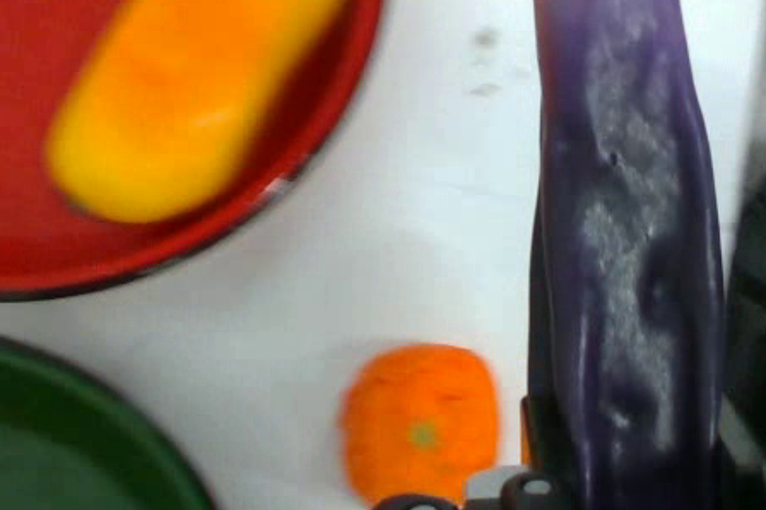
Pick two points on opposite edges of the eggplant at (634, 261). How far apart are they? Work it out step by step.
True size ~ 3.0 cm
Endpoints: (544, 268), (720, 256)
Apparent size = sqrt((720 - 544)**2 + (268 - 256)**2) = 176 px
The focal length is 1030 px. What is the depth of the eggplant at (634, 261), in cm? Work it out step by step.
Depth = focal length * true size / apparent size = 1030 * 3.0 / 176 = 17.6 cm
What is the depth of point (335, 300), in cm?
37.8
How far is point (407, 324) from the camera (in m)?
0.379
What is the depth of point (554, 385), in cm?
18.1
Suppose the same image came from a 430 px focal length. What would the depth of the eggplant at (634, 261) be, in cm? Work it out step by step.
Depth = focal length * true size / apparent size = 430 * 3.0 / 176 = 7.3 cm
